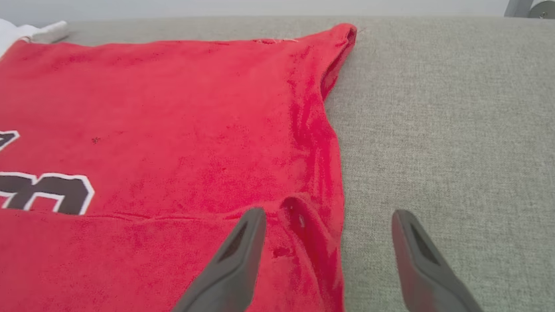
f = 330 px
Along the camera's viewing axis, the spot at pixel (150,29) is 328 mm out.
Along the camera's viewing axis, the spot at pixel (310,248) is 149 mm out.
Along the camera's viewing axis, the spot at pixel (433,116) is 195 mm out.
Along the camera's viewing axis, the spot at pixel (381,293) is 141 mm out.
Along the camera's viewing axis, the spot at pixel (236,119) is 218 mm out.
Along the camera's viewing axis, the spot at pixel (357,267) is 150 mm out.
